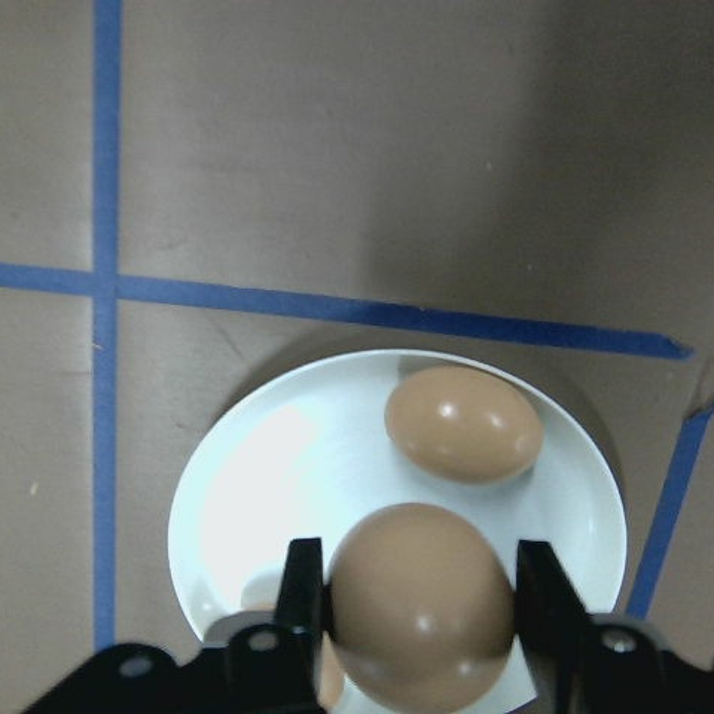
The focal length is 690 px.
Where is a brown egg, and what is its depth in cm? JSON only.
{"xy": [421, 603], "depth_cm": 13.3}
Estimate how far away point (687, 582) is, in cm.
29.3
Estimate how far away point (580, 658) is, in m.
0.107
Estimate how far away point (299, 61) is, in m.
0.237
